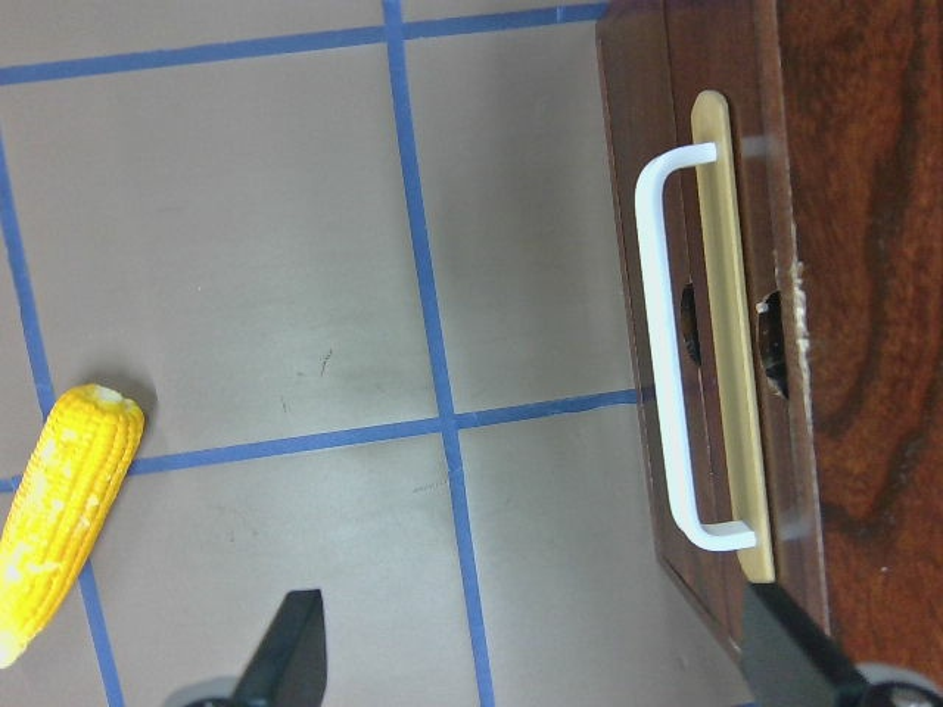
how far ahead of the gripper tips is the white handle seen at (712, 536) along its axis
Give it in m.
0.118
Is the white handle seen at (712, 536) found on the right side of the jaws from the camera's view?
yes
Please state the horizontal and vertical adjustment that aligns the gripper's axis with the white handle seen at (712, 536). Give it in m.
0.084 right / 0.030 down
